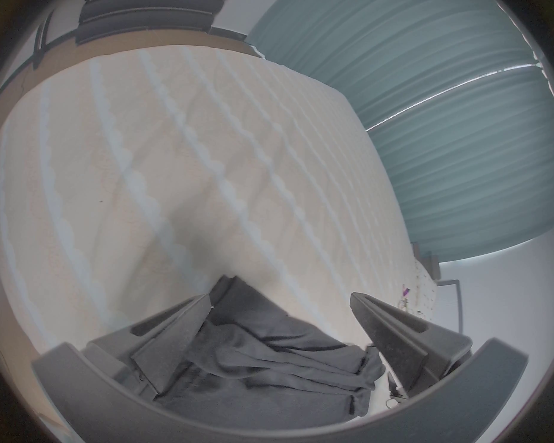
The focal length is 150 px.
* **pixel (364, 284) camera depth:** 33 cm
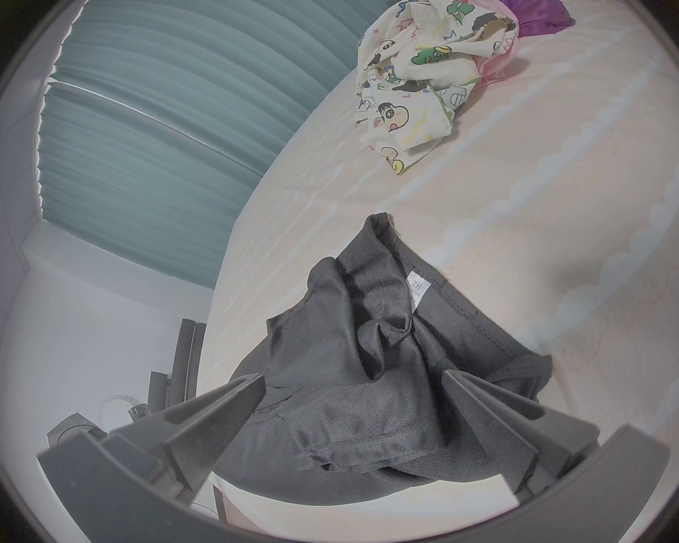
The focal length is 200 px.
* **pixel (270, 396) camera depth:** 20 cm
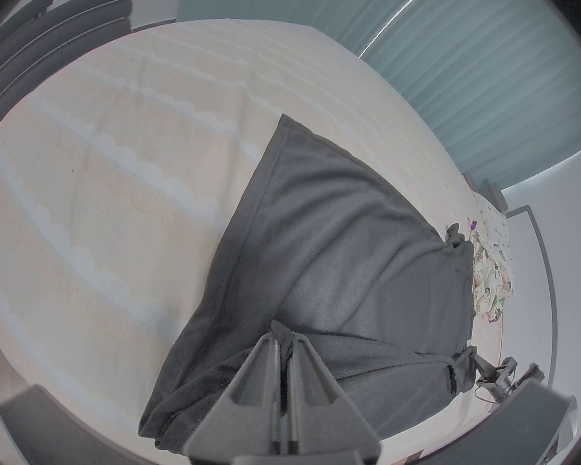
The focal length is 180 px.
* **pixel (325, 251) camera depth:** 15 cm
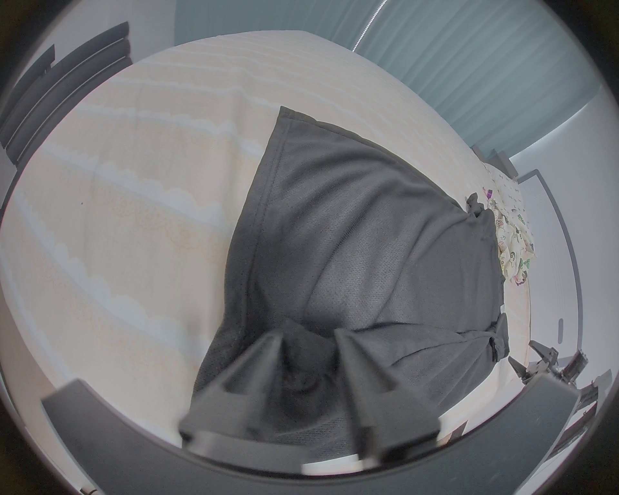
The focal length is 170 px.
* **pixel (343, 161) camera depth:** 16 cm
